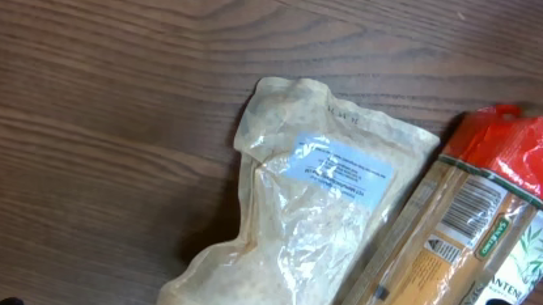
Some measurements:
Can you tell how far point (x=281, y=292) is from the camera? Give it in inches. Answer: 11.4
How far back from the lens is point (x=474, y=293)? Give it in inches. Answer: 11.1
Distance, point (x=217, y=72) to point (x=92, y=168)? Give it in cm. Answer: 11.7
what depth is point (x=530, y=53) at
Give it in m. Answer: 0.334
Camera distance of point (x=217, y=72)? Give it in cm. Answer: 31.3
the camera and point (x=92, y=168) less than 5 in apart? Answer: no
